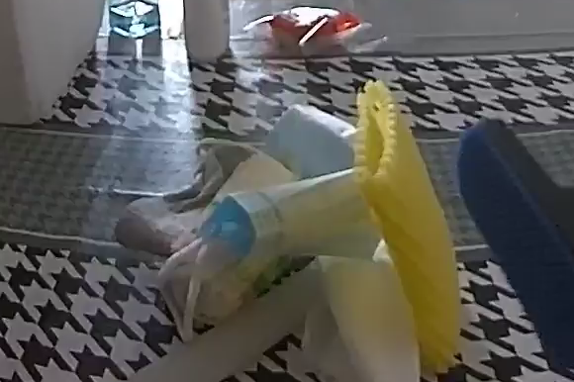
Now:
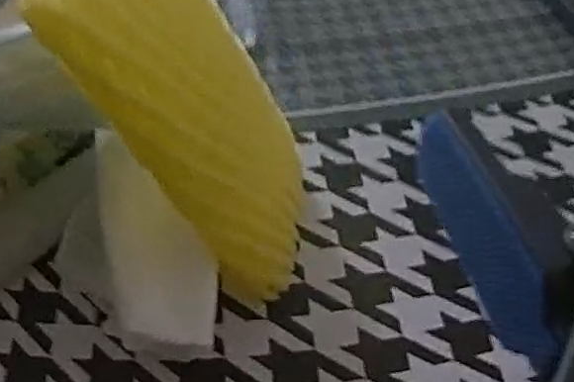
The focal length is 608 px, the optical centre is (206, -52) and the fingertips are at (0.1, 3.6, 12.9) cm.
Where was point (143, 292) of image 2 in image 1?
[372, 364]
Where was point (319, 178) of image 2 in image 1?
[468, 294]
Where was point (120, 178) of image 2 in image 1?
[346, 289]
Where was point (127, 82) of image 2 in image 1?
[411, 229]
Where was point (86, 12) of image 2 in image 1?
[396, 184]
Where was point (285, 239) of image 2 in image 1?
[455, 332]
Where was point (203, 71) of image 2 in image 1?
[431, 221]
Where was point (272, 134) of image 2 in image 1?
[450, 262]
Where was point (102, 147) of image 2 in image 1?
[327, 269]
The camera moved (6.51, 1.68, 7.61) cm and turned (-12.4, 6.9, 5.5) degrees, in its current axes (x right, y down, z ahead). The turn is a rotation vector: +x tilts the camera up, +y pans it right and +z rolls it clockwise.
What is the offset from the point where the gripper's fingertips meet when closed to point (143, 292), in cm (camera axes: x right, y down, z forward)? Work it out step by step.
Same point in image 1: (372, 364)
Lens distortion: too large to triangulate
Estimated depth ~ 13.7 cm
Right of the camera ~ -1.6 cm
Down from the camera ~ 8.8 cm
Offset = (right, down, depth) - fingertips = (-1.6, 8.8, 13.7) - (0.1, 3.6, 12.9) = (-1.7, 5.2, 0.8) cm
Between the fingers? no
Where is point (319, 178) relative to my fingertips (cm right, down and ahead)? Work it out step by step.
Same point in image 1: (468, 294)
Lens distortion: too large to triangulate
Estimated depth ~ 19.4 cm
Right of the camera ~ 3.8 cm
Down from the camera ~ 7.8 cm
Offset = (right, down, depth) - fingertips = (3.8, 7.8, 19.4) - (0.1, 3.6, 12.9) = (3.7, 4.2, 6.5) cm
Between the fingers? no
